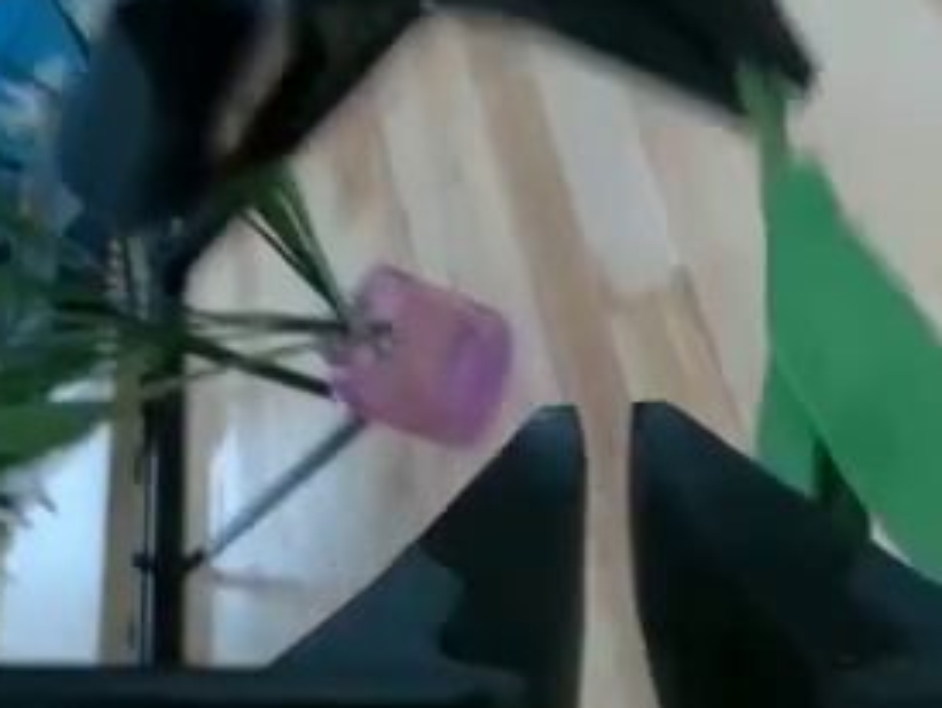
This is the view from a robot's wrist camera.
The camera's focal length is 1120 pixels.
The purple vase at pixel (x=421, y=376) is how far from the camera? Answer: Somewhere near 49.7 cm.
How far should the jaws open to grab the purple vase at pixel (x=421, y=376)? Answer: 6.7 cm, roughly.
